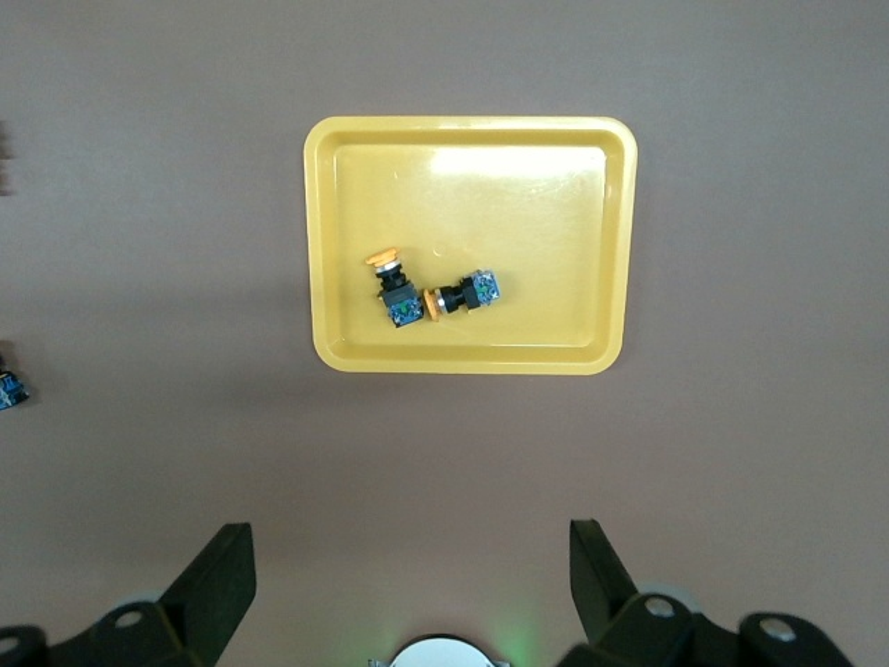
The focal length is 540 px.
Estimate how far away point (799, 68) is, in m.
0.525
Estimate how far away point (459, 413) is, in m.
0.625
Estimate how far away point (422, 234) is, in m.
0.579
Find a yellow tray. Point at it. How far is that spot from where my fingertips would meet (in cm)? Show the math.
Where the fingertips would meet: at (412, 531), depth: about 16.4 cm
Yellow tray: at (520, 198), depth: about 56.6 cm
Ahead = object depth - fingertip depth = 56.6 - 16.4 = 40.2 cm
Right of the fingertips: about 8.7 cm
Down from the fingertips: about -20.5 cm
Straight-line distance = sqrt(ahead^2 + right^2 + down^2) = sqrt(40.2^2 + 8.7^2 + (-20.5)^2) = 46.0 cm
